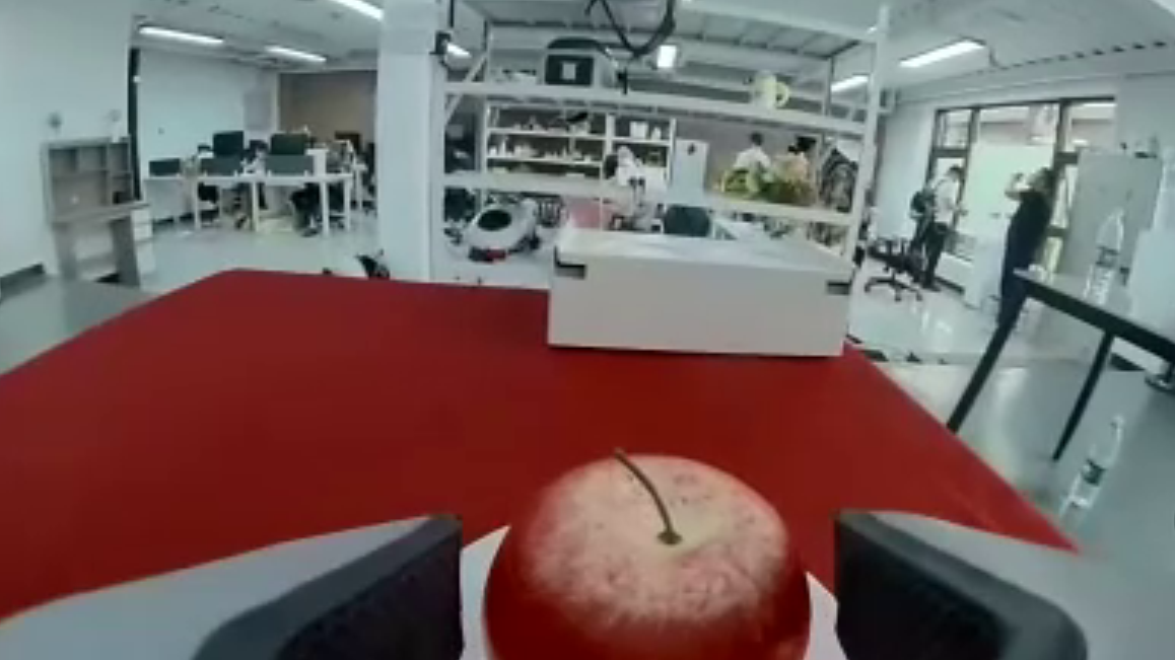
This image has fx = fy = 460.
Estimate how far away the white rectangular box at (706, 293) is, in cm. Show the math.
True size ~ 24.0 cm
Edges: (553, 288), (848, 299)
Size in pixels = sqrt((848 - 553)**2 + (299 - 288)**2) = 295 px
Distance from the camera = focal length * true size / size in pixels = 460 * 24.0 / 295 = 37.4 cm
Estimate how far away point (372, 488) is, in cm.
18.8
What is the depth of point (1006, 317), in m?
1.135
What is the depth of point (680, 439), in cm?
25.6
